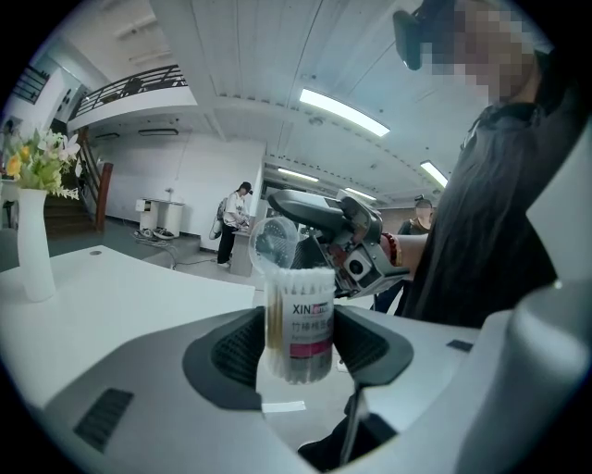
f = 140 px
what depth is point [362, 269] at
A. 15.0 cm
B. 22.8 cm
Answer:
A
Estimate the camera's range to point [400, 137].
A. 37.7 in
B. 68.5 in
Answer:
B
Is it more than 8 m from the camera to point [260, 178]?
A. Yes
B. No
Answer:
B
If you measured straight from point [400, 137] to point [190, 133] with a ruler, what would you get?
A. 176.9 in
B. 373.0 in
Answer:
A
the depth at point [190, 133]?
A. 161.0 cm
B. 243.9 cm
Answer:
B
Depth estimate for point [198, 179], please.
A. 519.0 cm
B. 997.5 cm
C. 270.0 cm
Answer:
C
